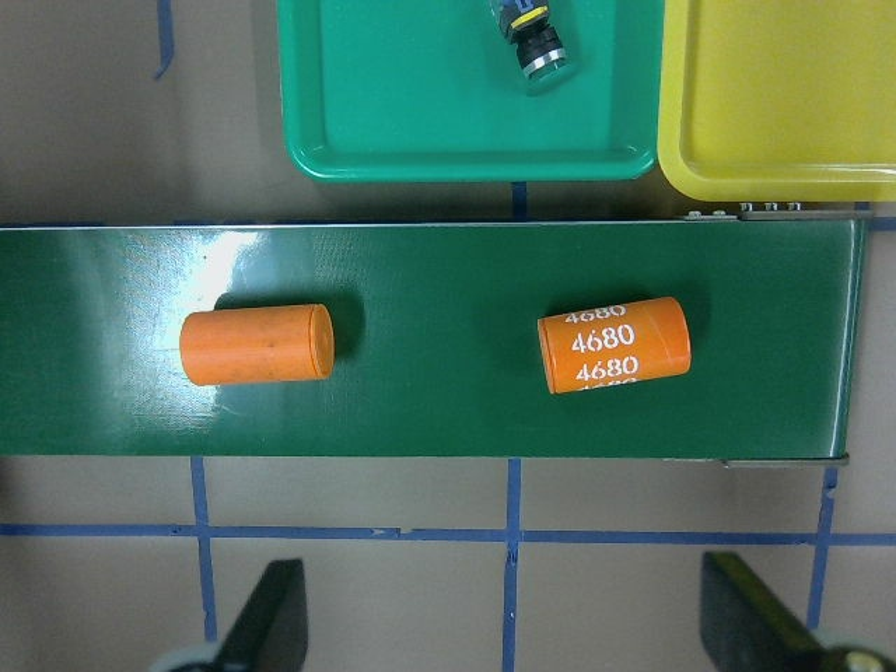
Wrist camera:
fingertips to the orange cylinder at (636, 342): 0.243 m
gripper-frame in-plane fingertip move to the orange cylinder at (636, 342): 0.095 m to the right, then 0.030 m up
